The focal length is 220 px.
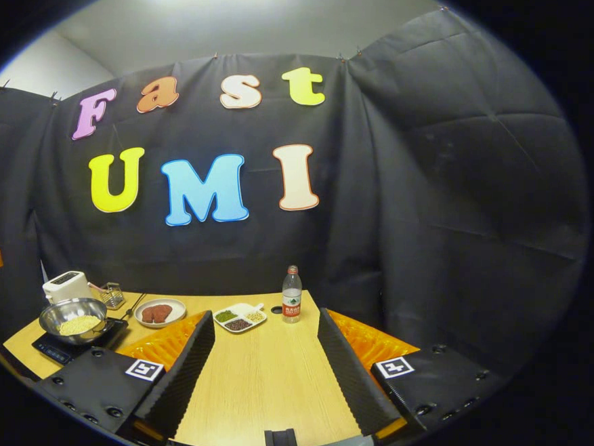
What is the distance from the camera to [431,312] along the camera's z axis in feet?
1.944

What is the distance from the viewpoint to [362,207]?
0.890m

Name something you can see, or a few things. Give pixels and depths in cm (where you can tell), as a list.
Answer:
- divided dish (240, 317): 64.9 cm
- cooktop (57, 348)
- bottle (292, 295): 62.7 cm
- pot (74, 316)

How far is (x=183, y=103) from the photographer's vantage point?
2.387 ft

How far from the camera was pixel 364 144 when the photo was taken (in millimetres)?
886

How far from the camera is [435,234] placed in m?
0.627

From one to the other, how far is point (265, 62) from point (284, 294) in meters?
1.167

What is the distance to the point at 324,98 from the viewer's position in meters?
0.882

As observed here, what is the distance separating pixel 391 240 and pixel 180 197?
2.786 ft

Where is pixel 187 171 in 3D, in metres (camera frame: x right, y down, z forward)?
(-0.437, -0.238, 0.776)

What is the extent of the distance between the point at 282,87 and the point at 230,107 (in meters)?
0.272

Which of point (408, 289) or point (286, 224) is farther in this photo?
point (286, 224)

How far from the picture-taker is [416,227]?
69.3 cm

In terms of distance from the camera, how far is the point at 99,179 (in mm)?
657

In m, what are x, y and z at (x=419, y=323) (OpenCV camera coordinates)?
(0.455, 0.399, 0.613)

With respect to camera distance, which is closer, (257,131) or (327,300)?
(257,131)

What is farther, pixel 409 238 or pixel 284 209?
pixel 284 209

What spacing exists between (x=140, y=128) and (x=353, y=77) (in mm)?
1075
